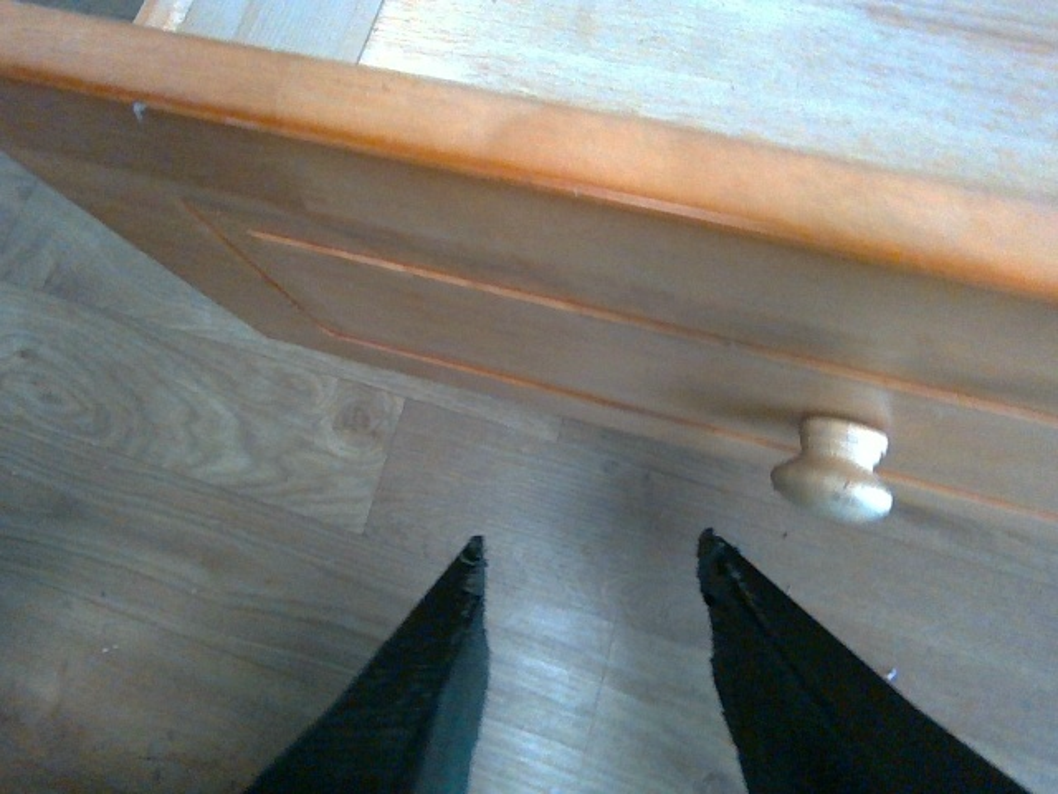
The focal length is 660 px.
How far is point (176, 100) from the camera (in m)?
0.104
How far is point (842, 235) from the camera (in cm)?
8.7
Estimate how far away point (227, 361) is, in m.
0.535
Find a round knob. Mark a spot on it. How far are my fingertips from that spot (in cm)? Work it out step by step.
Where the fingertips would meet: pixel (581, 553), depth ≈ 10.0 cm
Round knob: pixel (835, 468), depth ≈ 14.2 cm
Ahead = object depth - fingertip depth = 14.2 - 10.0 = 4.2 cm
Right of the fingertips ≈ 5.8 cm
Down from the fingertips ≈ -0.9 cm
Distance = √(ahead² + right² + down²) = √(4.2² + 5.8² + (-0.9)²) = 7.2 cm
